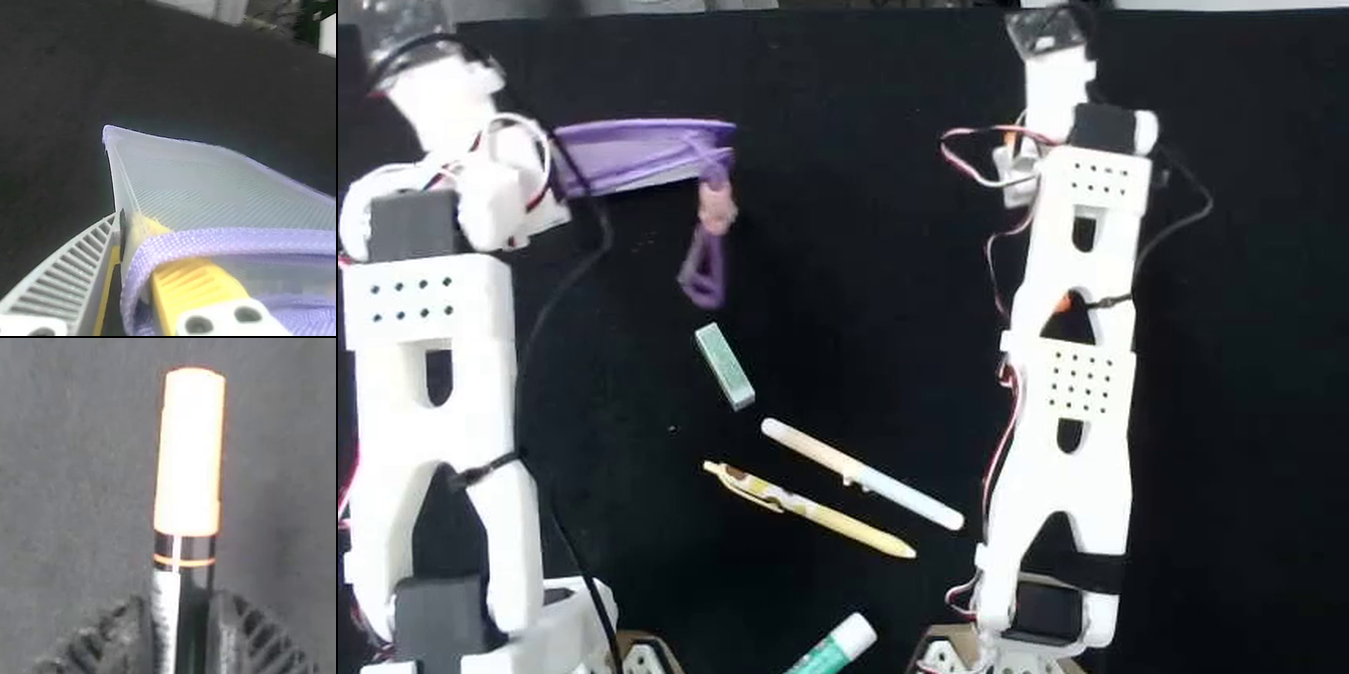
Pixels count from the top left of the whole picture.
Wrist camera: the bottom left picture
### which one closer to camera, the pen at (191, 451) or the surface at (306, 485)?
A) the pen at (191, 451) B) the surface at (306, 485)
A

### the depth at the surface at (150, 658)?
A) 26.1 cm B) 18.1 cm C) 37.6 cm D) 12.6 cm
D

### Quick one: the surface at (203, 563) or the surface at (3, 439), which is farther out from the camera?
A) the surface at (203, 563) B) the surface at (3, 439)
B

### Need depth of the surface at (333, 584) from the camera.
A) 16.1 cm B) 29.2 cm
A

### From the camera, how far is the surface at (174, 561)?
A) 23.7 cm B) 12.5 cm C) 44.8 cm D) 84.7 cm
B

